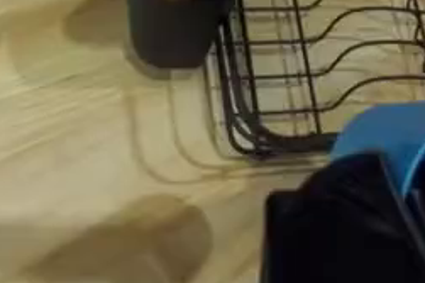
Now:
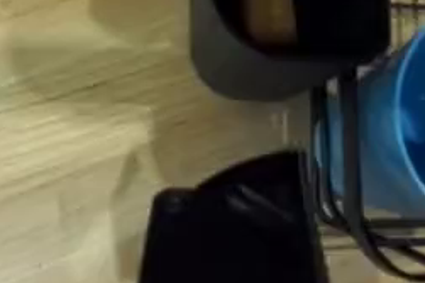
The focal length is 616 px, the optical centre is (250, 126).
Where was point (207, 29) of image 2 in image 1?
[137, 0]
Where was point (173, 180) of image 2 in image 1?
[131, 134]
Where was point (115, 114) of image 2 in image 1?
[87, 94]
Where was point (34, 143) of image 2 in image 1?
[33, 115]
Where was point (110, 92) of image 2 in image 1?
[82, 80]
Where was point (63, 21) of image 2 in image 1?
[46, 38]
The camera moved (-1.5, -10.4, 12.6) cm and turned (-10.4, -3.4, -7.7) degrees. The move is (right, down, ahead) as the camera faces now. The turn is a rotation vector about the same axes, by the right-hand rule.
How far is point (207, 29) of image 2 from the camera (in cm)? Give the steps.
Match in image 1: (137, 0)
Lens distortion: small
Without the rotation = (137, 0) rotated by (10.4, 3.4, 7.7) degrees = (195, -133)
Shift in y = -133 − 29 = -162 px
Pixels from centre = -133 − 126 = -259 px
Depth = (focal length × move down − pixels from centre × move ahead) / shift = (616 × (-10.4) − (-259) × 12.6) / (-162) = (-6406.4 − (-3263.4)) / (-162) = -3143 / (-162) = 19.4 cm
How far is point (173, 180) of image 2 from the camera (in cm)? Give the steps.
Match in image 1: (131, 134)
Lens distortion: small
Without the rotation = (131, 134) rotated by (10.4, 3.4, 7.7) degrees = (174, 8)
Shift in y = 8 − 180 = -172 px
Pixels from centre = 8 − 126 = -118 px
Depth = (focal length × move down − pixels from centre × move ahead) / shift = (616 × (-10.4) − (-118) × 12.6) / (-172) = (-6406.4 − (-1486.8)) / (-172) = -4919.6 / (-172) = 28.6 cm
